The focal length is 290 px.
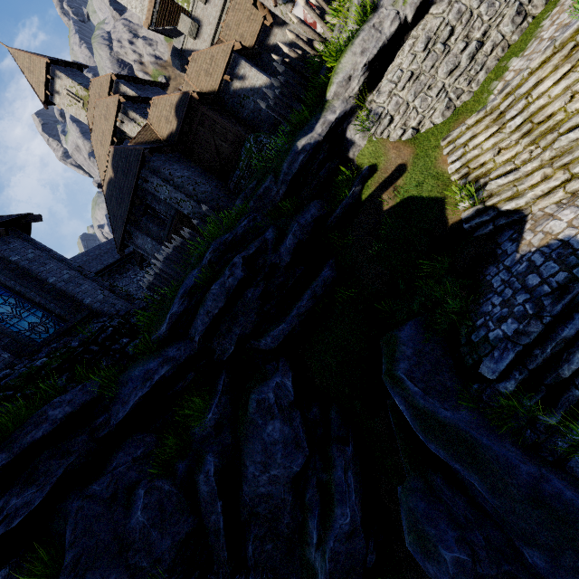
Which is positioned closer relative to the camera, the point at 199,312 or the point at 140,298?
the point at 199,312

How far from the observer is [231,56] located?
681 inches

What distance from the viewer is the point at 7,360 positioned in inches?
333

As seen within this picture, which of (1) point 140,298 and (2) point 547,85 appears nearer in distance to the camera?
(2) point 547,85

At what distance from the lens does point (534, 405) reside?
4.64m

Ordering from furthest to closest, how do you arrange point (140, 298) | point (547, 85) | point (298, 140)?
point (140, 298) → point (298, 140) → point (547, 85)

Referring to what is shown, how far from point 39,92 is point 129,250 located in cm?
1588

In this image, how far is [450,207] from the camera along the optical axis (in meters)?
8.55

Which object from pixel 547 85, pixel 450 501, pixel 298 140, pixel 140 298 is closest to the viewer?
pixel 450 501

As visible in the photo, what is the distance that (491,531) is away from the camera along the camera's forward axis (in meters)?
4.66

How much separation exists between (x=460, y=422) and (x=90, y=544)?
8351 mm

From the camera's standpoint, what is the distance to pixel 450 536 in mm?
4613

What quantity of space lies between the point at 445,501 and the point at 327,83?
13.2 meters

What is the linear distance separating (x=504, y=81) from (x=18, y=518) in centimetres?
1603

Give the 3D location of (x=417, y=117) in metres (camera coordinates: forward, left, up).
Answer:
(9.84, -4.35, 5.86)

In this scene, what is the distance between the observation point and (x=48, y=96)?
27.0m

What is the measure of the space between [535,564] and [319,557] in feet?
14.9

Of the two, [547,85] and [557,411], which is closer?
[557,411]

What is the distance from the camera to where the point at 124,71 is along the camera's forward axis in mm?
79375

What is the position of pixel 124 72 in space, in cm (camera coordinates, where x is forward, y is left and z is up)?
(7906, 4509, 5917)

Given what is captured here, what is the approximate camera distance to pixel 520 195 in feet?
23.6

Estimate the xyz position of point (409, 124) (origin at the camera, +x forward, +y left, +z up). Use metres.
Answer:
(9.98, -4.13, 5.69)

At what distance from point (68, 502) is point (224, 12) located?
126 ft
